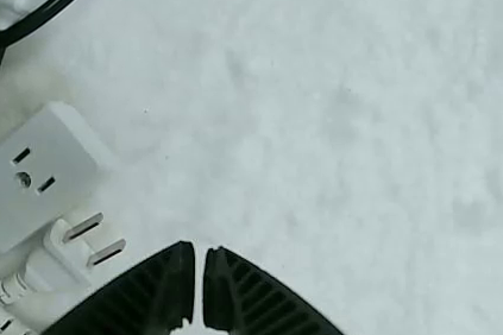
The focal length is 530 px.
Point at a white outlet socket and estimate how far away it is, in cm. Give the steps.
Pixel: (42, 170)
Opposite edges: (0, 144), (58, 216)
Size in pixels = sqrt((58 - 0)**2 + (216 - 144)**2) = 92 px
Real size ~ 2.9 cm
Depth = focal length * real size / size in pixels = 530 * 2.9 / 92 = 16.7 cm
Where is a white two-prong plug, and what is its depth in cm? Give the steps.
Pixel: (65, 259)
Opposite edges: (36, 248), (77, 288)
Size in pixels = sqrt((77 - 36)**2 + (288 - 248)**2) = 57 px
Real size ~ 2.0 cm
Depth = focal length * real size / size in pixels = 530 * 2.0 / 57 = 18.6 cm
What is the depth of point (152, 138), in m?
0.193
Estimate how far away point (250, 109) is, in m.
0.194
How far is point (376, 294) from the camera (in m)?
0.199
